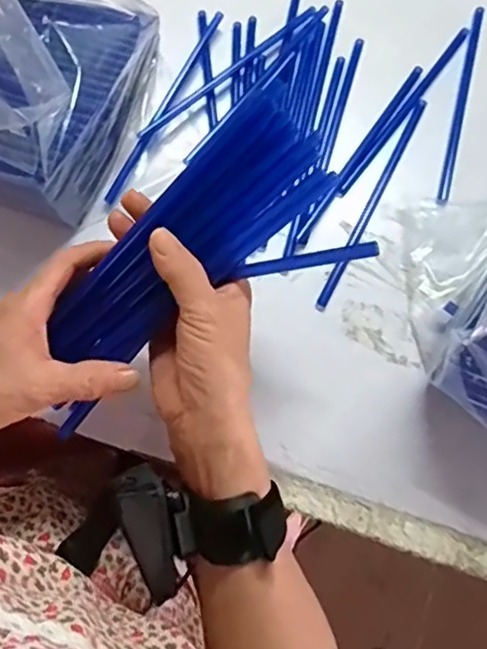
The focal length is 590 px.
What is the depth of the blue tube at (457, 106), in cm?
53.5
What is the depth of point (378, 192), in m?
0.502
